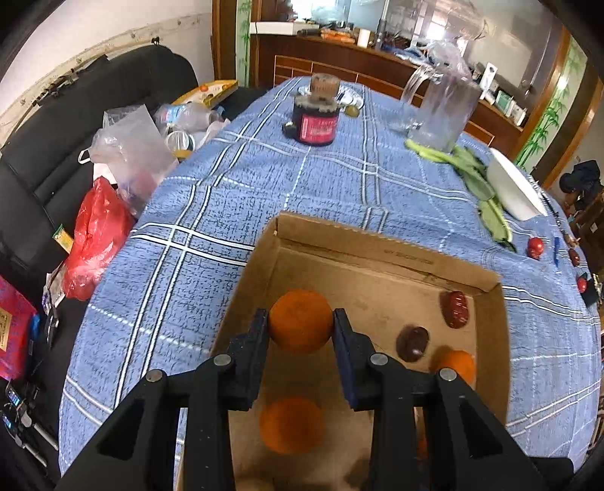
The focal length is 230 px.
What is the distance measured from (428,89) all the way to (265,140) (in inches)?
9.97

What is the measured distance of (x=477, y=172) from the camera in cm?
28.7

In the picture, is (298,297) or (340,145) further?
(340,145)

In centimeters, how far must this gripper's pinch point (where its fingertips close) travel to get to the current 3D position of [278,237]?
6.2

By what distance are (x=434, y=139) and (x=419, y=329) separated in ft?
0.974

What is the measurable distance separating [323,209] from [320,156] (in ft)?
0.332

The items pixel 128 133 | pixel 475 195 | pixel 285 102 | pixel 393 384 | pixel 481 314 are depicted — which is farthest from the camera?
pixel 128 133

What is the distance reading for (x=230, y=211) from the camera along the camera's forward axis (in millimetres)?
190

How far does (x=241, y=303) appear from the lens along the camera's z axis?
0.128m

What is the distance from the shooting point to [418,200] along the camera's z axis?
0.237 m

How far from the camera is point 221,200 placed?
7.60 inches

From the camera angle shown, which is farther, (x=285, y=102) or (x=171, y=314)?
(x=285, y=102)

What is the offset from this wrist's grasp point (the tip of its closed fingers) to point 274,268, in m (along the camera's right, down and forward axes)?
(-0.020, -0.024, 0.042)

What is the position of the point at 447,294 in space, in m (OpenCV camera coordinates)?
(0.130, 0.036, 0.174)

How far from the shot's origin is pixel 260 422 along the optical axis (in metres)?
0.097

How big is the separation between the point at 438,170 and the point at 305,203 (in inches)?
9.12

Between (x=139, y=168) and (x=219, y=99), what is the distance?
529 millimetres

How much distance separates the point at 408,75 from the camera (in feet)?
1.877

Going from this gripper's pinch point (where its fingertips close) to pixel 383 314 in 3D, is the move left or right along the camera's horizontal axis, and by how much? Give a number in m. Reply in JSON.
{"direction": "right", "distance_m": 0.062}

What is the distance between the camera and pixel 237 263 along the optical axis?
0.172 meters

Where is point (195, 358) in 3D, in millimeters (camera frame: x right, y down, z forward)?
(-70, 70, 132)

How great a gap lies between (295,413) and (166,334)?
100 mm

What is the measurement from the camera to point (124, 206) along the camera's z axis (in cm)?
44.4

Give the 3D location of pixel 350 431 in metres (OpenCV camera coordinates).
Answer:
(0.031, 0.113, 0.115)

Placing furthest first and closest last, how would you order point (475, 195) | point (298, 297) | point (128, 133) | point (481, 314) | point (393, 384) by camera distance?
1. point (128, 133)
2. point (475, 195)
3. point (481, 314)
4. point (298, 297)
5. point (393, 384)

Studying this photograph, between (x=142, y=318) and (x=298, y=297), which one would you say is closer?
(x=298, y=297)

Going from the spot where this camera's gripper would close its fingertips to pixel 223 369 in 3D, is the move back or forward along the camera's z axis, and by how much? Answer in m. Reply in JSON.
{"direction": "back", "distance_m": 0.062}
